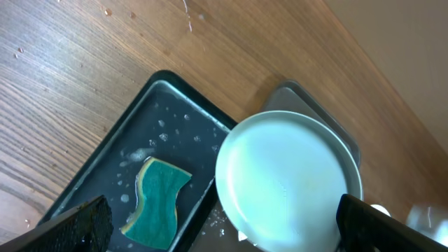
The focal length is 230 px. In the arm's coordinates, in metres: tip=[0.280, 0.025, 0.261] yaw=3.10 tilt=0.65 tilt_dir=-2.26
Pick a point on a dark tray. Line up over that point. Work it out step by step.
Dark tray: at (302, 92)
Going straight down, the gripper lands at: (148, 155)
Error right in the picture ~ 0.295 m
Error up in the picture ~ 0.121 m
Picture right, in the arm's axes = (cos(yaw), sin(yaw)) = (cos(3.10), sin(3.10)) = (-0.999, 0.042)
Picture up, in the arm's axes = (-sin(yaw), cos(yaw)) = (-0.042, -0.999)
Move = error right * picture right + error up * picture up = 0.295 * (-0.999, 0.042) + 0.121 * (-0.042, -0.999) = (-0.300, -0.108) m
Goal = tip + move = (0.280, 0.025) + (-0.300, -0.108) = (-0.020, -0.083) m
Distance to move = sqrt((-0.300)**2 + (-0.108)**2) = 0.319 m
Lined up to begin with (within 0.02 m)? 0.319 >= 0.02, so no
